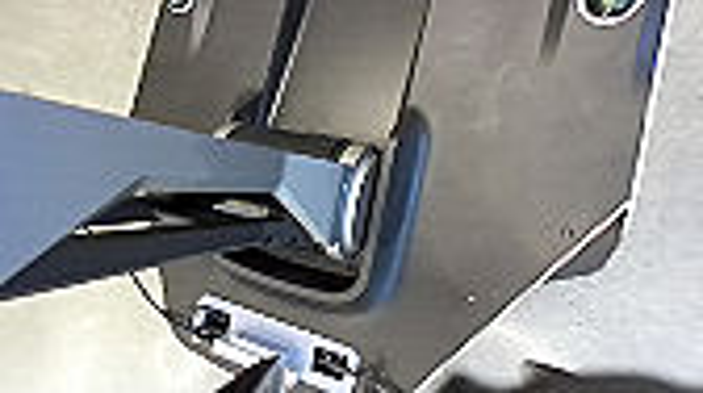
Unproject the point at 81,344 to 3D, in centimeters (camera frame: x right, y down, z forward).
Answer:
(-74.8, 41.5, 105.0)

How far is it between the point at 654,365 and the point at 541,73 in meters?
0.503

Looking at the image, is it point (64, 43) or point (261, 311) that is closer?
point (261, 311)

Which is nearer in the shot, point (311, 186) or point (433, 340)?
point (311, 186)

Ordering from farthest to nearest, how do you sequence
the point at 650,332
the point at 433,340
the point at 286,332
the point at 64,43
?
1. the point at 64,43
2. the point at 650,332
3. the point at 286,332
4. the point at 433,340

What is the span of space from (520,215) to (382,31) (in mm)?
288

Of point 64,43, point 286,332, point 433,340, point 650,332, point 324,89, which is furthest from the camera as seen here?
point 64,43

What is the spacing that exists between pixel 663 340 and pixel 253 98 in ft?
2.276

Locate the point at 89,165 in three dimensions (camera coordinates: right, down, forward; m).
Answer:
(-0.109, -0.013, 0.157)

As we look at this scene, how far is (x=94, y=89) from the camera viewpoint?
1006 mm

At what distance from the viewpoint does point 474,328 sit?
36.4cm

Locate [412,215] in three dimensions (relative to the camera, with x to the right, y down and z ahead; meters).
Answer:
(0.064, 0.020, 0.391)

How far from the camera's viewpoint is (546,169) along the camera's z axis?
0.365 meters

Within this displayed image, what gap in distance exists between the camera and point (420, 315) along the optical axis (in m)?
0.380

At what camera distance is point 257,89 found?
49.3 cm

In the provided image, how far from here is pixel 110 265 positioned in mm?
181

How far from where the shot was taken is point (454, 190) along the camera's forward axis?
386 mm

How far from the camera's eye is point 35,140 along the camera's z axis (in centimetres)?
13.6

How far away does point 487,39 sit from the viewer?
399mm

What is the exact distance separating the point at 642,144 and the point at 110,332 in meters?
1.197

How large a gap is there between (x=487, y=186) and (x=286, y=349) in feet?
0.936

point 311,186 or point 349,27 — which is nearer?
point 311,186

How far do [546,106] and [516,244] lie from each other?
0.459 ft
